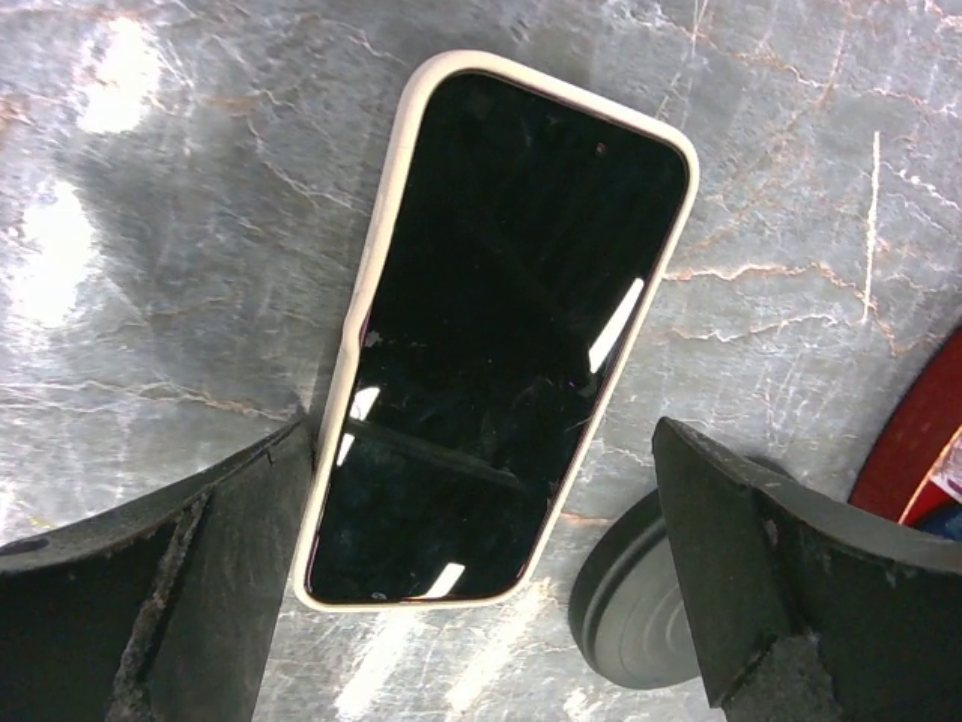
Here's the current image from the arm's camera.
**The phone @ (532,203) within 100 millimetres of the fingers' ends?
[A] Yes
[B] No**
[A]

